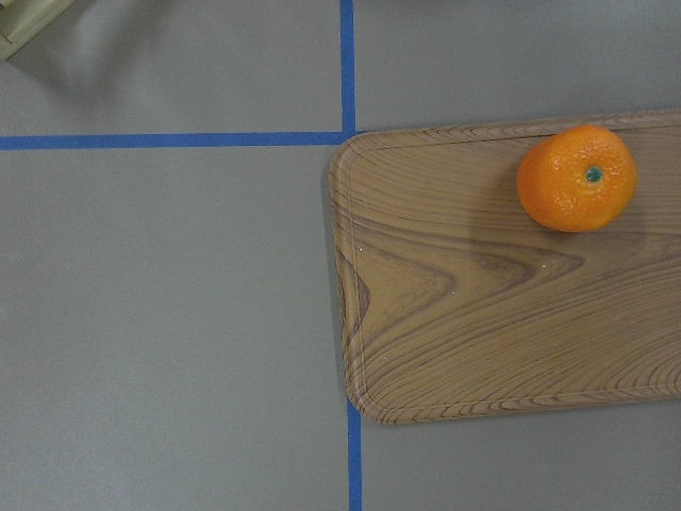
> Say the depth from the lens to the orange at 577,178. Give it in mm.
Roughly 303 millimetres from the viewpoint.
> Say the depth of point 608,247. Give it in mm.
Roughly 353 millimetres from the viewpoint.
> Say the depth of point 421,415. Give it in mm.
Roughly 352 millimetres from the viewpoint.
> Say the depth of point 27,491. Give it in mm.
Roughly 361 millimetres from the viewpoint.
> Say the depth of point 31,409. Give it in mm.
Roughly 361 millimetres from the viewpoint.
